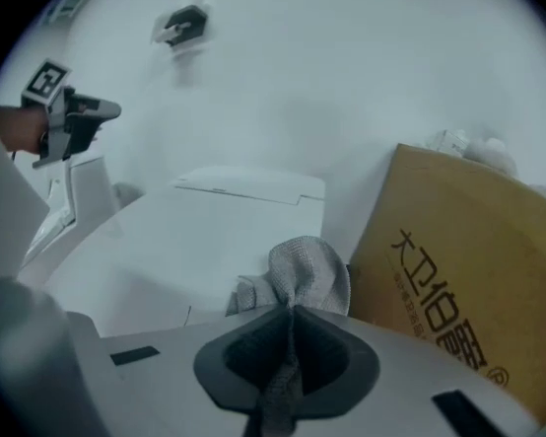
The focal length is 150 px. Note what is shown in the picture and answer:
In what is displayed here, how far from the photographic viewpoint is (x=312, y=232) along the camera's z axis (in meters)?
0.206

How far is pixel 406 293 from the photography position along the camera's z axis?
230 millimetres

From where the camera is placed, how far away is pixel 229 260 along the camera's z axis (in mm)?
165

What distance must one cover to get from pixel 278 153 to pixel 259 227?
391 mm

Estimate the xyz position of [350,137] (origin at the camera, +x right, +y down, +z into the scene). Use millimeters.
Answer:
(248, -273, 426)

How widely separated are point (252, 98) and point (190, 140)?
1.024 ft

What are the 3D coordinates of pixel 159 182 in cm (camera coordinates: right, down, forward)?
(-62.4, -20.6, 72.3)

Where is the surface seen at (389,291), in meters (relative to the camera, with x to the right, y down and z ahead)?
(0.306, 0.190, 0.296)

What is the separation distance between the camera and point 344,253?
65.6cm

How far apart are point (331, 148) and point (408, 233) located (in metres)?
0.354

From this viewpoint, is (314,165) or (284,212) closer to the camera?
(284,212)

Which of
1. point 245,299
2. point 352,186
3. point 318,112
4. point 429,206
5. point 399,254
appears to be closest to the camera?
point 245,299

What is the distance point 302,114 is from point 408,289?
575 mm

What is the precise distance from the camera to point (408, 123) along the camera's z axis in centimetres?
33.6

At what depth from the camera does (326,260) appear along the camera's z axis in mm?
118

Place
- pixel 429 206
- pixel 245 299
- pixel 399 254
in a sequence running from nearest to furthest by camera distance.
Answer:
1. pixel 245 299
2. pixel 429 206
3. pixel 399 254

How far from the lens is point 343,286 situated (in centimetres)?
11.3

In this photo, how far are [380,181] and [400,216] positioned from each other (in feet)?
0.655

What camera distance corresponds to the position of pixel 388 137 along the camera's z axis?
0.383 meters

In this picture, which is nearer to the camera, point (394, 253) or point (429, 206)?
point (429, 206)

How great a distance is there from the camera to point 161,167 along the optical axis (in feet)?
2.208

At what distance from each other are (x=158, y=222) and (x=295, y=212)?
23.3 centimetres

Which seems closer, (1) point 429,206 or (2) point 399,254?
(1) point 429,206
